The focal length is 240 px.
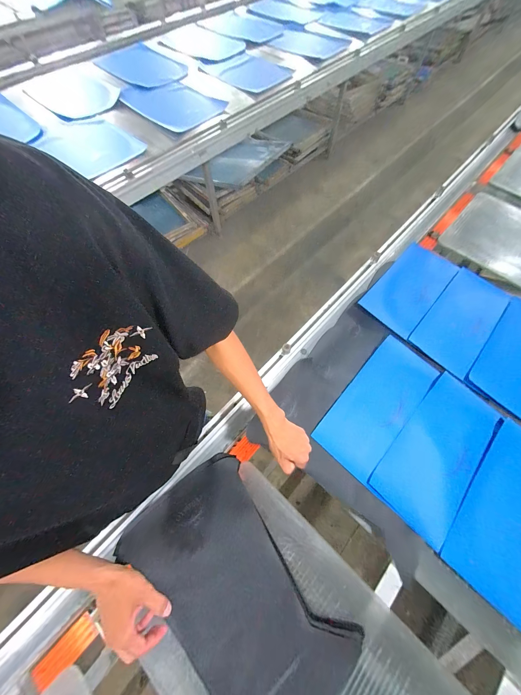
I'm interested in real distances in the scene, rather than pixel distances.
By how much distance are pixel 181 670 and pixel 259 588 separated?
196mm

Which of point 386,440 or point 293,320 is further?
point 293,320

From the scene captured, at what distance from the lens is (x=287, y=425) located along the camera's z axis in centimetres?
49.6

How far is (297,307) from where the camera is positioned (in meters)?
1.873

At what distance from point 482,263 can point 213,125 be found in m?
1.407

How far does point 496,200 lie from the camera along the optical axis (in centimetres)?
108.4

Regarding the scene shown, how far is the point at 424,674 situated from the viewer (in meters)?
0.453

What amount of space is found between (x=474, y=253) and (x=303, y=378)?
33.10 inches

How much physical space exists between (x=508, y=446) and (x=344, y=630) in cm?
59.4

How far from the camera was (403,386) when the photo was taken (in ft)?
2.248

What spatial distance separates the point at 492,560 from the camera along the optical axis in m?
0.531

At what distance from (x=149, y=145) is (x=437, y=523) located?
70.12 inches

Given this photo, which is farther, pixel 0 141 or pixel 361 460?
pixel 361 460

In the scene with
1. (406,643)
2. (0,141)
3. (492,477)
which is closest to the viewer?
(0,141)

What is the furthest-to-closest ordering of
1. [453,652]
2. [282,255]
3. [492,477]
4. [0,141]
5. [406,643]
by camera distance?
1. [282,255]
2. [453,652]
3. [492,477]
4. [406,643]
5. [0,141]

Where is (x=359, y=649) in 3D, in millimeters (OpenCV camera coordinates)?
(189, 576, 454)

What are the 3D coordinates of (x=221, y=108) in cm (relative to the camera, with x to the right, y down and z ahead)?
(-22.6, -137.3, 136.8)

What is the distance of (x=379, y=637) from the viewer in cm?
47.6

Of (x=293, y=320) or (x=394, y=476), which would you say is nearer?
(x=394, y=476)

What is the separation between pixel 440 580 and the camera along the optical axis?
20.05 inches

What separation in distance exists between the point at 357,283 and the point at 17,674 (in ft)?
4.031

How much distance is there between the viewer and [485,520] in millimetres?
565

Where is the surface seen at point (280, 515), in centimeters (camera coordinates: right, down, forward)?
(4.7, 39.2, 55.4)
